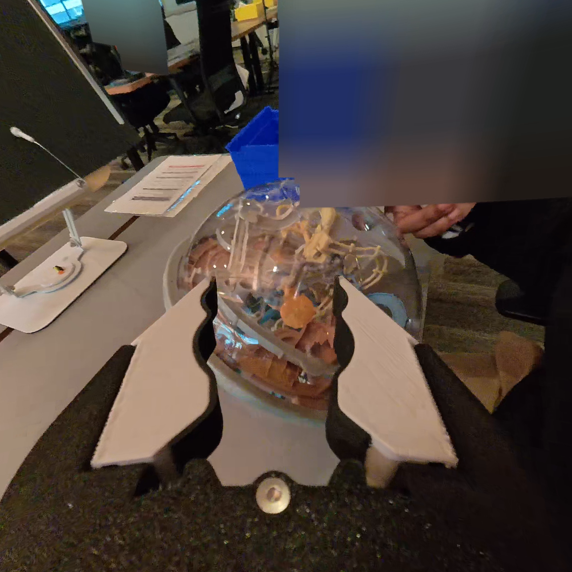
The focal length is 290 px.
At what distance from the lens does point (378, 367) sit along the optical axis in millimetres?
83

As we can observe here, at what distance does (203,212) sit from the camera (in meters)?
0.605

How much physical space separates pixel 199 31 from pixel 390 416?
2.400 m

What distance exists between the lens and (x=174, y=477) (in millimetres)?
62

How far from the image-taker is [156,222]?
60.8 centimetres

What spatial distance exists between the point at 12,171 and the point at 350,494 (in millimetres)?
541

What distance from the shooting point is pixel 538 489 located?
8.70 inches

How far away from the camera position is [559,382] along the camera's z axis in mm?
244

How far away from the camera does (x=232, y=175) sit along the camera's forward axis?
0.705 meters

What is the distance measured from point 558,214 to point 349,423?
33.6cm

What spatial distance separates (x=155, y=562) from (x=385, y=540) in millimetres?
36

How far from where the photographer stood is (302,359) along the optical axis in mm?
159

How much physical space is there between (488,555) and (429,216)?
0.971 ft

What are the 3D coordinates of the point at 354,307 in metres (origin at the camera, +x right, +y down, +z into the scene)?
(0.026, 0.009, 0.111)

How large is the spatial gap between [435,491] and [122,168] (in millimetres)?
3488

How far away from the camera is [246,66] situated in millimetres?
3806

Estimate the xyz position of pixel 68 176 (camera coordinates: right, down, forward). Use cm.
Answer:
(-32.2, -15.8, 43.6)

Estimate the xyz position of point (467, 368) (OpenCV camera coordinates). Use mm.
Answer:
(232, 109, 377)
